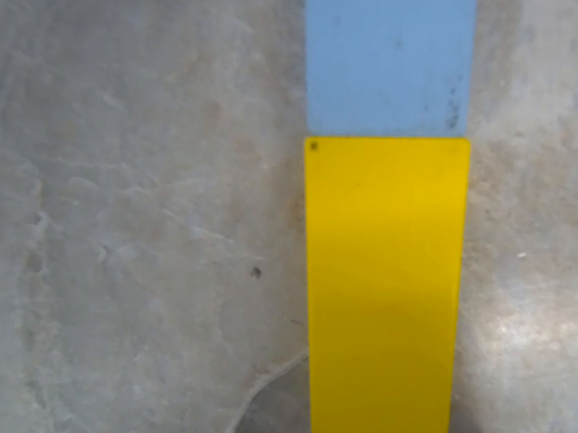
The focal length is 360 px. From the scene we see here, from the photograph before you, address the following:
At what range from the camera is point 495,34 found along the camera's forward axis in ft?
0.231

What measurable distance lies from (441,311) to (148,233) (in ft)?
0.225

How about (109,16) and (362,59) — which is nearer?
(362,59)

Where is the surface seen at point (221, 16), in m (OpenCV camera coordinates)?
(-0.013, -0.038, 0.081)

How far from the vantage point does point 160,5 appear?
0.084 m

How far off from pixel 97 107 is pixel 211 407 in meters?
0.072

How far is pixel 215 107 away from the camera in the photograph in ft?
0.276

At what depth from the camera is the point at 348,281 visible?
2.68 inches

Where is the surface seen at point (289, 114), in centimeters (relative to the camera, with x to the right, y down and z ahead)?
(0.1, -2.0, 8.1)

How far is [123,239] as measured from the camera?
0.093m

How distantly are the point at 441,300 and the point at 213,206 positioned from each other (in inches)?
2.13

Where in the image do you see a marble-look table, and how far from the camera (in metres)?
[46,208], 0.095 metres

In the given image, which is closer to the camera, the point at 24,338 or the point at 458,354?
the point at 458,354

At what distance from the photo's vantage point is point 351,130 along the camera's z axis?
6.4 centimetres

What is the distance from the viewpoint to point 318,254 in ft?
0.226

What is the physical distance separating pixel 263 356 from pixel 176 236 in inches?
1.36

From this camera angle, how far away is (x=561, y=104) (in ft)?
0.227

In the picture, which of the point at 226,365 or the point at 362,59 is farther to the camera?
the point at 226,365
